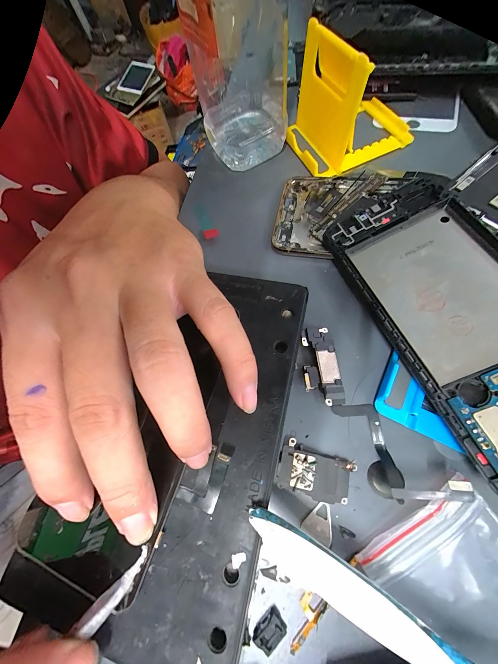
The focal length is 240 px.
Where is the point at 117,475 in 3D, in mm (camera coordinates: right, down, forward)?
(-49, 54, 89)

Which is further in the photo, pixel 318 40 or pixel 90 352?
pixel 318 40

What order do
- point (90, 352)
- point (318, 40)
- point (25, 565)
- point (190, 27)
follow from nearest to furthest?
point (90, 352), point (25, 565), point (190, 27), point (318, 40)

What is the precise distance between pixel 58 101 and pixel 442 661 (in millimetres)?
371

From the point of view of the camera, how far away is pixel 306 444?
0.12m

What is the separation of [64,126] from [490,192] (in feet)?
1.01

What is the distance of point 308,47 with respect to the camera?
6.70 inches

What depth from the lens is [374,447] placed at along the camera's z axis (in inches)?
4.73

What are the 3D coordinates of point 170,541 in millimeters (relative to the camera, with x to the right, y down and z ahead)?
(-34, 92, 105)

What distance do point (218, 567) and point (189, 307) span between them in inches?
4.31

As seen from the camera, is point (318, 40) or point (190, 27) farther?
point (318, 40)

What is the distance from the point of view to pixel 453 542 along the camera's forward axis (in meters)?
0.10

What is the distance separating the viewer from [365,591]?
0.09 meters

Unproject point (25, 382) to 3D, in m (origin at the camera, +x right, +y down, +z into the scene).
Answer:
(-0.086, 0.019, 0.091)

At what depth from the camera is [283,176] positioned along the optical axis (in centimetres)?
19.0

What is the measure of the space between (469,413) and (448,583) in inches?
2.71

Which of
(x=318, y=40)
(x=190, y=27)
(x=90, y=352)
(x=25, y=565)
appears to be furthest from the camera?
(x=318, y=40)

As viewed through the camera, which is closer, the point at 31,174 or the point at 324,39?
the point at 324,39

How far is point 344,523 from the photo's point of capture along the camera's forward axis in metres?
0.11

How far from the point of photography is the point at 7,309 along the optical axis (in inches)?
3.59

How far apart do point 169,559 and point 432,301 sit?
0.578 ft

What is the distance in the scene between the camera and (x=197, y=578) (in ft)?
0.32

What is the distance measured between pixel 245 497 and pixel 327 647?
65mm
